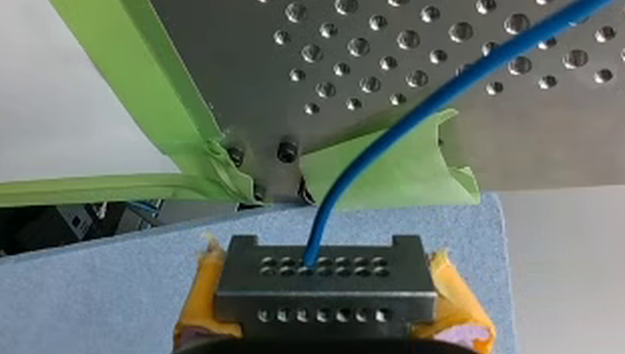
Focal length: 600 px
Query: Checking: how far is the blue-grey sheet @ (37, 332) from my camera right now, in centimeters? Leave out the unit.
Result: 40.5
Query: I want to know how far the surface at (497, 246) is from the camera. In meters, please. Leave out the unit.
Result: 0.348
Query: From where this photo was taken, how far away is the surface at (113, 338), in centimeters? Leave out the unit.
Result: 40.6
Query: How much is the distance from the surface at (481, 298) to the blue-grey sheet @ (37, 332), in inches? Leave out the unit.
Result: 11.5
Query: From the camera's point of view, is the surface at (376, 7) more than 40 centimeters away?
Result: Nope
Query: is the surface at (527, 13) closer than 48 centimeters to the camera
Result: Yep
